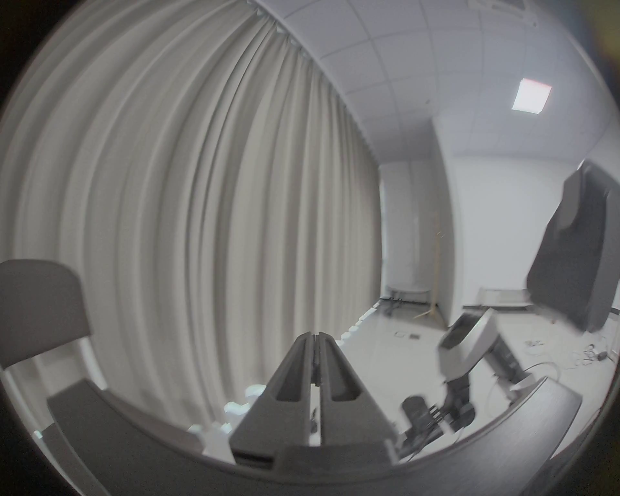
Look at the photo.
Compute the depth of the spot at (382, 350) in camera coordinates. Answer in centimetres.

138.9 centimetres

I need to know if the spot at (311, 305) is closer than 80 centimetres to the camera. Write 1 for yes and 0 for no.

0

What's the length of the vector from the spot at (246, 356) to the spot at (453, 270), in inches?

84.0 inches

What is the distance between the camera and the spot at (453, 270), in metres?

1.530 metres

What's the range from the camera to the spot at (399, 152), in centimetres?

241.3 centimetres

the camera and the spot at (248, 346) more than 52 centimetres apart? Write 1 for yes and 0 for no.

1

